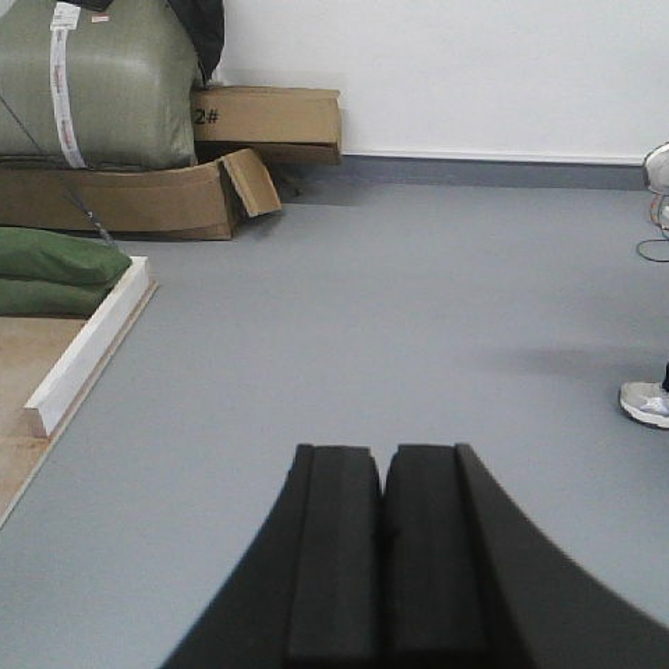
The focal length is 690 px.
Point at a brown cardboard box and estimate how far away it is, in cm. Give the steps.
Location: (291, 124)
Edges: (265, 162), (267, 88)
Apparent size = √((267 - 265)² + (162 - 88)²) = 74 px
Physical size ≈ 24.5 cm
Depth = focal length · physical size / apparent size = 690 · 24.5 / 74 = 228.4 cm
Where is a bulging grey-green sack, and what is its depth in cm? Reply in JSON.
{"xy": [130, 62], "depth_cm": 202.7}
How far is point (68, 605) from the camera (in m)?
1.11
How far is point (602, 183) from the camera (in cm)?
266.6
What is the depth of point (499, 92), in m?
2.50
